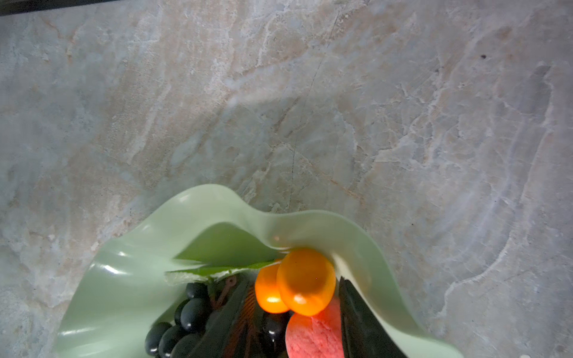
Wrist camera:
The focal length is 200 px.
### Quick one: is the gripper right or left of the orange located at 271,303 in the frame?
right

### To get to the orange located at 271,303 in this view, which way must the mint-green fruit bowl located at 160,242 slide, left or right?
right

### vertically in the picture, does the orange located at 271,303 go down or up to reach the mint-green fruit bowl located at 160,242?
up

